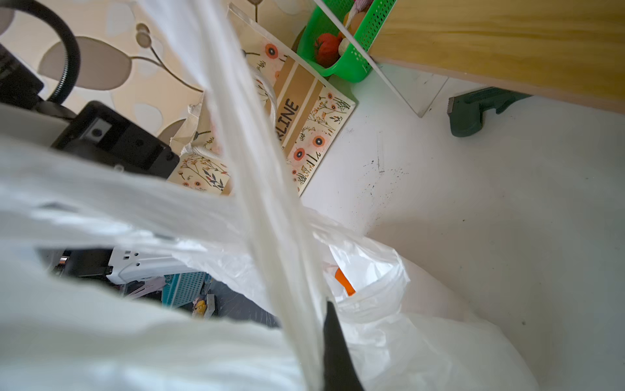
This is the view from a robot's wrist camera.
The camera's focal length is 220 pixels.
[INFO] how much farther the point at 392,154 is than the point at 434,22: 18.9 cm.
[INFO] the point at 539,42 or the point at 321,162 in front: The point at 539,42.
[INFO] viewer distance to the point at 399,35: 25.2 cm.
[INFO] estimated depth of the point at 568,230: 22.7 cm.
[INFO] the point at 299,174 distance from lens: 57.4 cm.
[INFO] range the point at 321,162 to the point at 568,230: 43.5 cm.
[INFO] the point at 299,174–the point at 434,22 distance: 40.9 cm.
